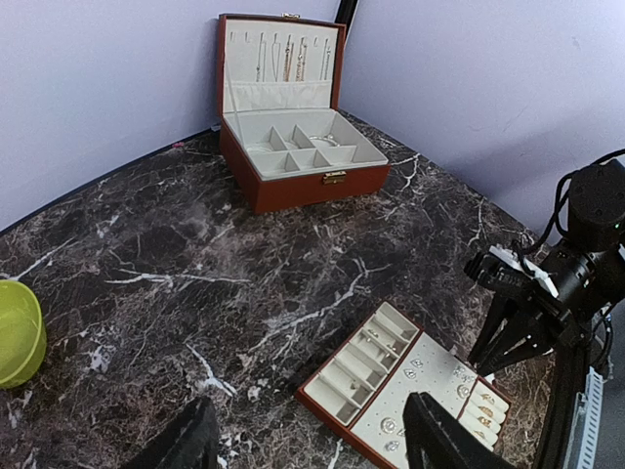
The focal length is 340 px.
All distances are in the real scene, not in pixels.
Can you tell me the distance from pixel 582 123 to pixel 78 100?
893mm

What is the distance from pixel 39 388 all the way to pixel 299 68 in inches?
23.65

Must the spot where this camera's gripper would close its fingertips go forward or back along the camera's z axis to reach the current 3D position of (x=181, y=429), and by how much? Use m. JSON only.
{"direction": "back", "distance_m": 0.023}

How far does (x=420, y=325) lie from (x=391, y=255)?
0.415ft

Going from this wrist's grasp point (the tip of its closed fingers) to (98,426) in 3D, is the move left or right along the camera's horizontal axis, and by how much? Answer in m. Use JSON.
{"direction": "left", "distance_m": 0.190}

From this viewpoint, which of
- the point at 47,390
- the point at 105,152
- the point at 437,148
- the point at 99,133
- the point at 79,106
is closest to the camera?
the point at 47,390

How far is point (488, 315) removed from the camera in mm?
296

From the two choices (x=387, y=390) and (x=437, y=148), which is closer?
(x=387, y=390)

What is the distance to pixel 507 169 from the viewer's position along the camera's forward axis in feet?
2.174

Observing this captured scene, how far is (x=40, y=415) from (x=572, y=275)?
1.705 feet

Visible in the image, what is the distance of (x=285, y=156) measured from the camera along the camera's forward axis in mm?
519

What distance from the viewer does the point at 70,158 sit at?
0.398 metres

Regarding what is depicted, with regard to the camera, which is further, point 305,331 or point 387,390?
point 305,331

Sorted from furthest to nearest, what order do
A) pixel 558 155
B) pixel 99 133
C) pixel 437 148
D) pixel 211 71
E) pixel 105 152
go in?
pixel 437 148
pixel 558 155
pixel 211 71
pixel 105 152
pixel 99 133

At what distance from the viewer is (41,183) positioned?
1.225 feet

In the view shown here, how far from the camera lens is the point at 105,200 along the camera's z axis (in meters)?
0.412

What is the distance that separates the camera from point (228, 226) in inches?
17.07

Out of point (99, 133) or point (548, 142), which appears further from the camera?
point (548, 142)

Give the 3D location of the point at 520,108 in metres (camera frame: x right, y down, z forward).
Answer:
(0.463, -0.271, 0.578)

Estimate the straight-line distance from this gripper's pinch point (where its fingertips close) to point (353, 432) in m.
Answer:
0.218

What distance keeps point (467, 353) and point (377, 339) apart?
13.8 centimetres

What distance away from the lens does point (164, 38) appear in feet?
1.335

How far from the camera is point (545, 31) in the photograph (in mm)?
460

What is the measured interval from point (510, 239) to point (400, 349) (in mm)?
391

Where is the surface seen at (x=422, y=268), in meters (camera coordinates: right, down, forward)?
(0.170, 0.047, 0.462)

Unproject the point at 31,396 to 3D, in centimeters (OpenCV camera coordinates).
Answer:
(-26.5, 15.6, 22.4)

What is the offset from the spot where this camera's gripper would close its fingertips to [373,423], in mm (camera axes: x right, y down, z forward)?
(62, 121, 183)
